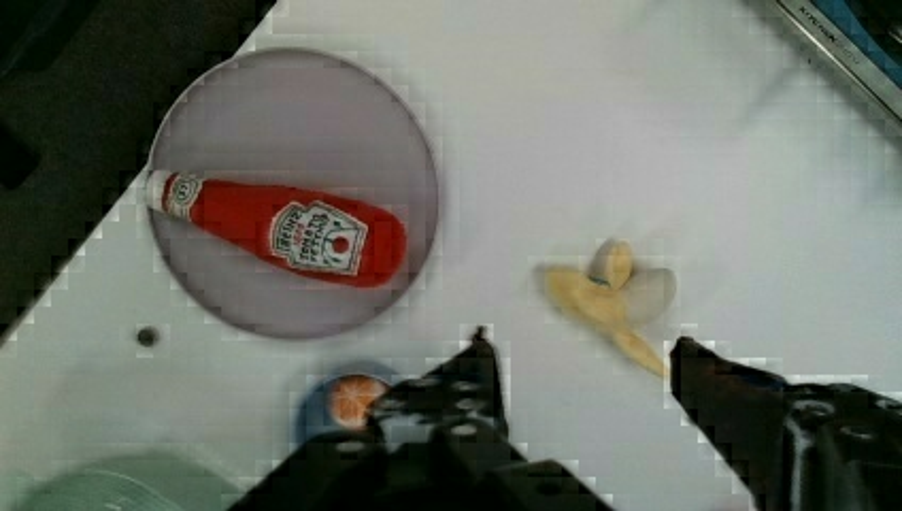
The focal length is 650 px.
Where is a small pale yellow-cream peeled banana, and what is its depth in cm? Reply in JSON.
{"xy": [607, 297], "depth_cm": 57.8}
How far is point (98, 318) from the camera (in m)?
0.569
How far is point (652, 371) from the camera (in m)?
0.579
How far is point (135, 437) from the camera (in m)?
0.567
